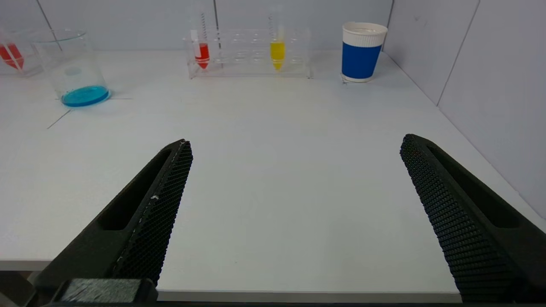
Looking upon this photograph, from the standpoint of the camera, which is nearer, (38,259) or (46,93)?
(38,259)

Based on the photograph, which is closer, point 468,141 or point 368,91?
point 468,141

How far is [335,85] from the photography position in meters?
0.512

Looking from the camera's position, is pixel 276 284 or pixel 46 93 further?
pixel 46 93

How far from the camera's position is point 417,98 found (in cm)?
47.2

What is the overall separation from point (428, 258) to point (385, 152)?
14.9 centimetres

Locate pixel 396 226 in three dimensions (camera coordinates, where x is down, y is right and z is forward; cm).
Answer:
(6.5, 11.4, 26.2)

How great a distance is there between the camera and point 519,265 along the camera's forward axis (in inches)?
2.54

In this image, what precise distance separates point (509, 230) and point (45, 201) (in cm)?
37.3

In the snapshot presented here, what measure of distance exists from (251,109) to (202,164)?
5.63 inches

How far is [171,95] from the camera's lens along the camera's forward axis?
1.585 feet

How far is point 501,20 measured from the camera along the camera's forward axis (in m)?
0.321

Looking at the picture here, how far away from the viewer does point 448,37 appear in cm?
41.9

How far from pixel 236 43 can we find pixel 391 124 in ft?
1.450

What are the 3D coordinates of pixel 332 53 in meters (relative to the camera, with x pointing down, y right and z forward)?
(-0.242, 0.136, 0.650)

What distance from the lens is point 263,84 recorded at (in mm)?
516

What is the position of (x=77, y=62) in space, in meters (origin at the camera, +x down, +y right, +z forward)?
(-0.144, -0.300, 0.418)

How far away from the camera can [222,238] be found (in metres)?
0.252

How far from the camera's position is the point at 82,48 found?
41.3 centimetres

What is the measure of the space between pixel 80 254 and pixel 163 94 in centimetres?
46.3

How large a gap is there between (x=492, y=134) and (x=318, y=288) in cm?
28.9

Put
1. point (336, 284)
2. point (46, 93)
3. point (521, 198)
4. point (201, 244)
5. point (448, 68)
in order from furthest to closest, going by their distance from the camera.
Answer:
point (46, 93) > point (448, 68) > point (521, 198) > point (201, 244) > point (336, 284)

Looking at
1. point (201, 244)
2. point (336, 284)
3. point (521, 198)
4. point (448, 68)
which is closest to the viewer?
point (336, 284)
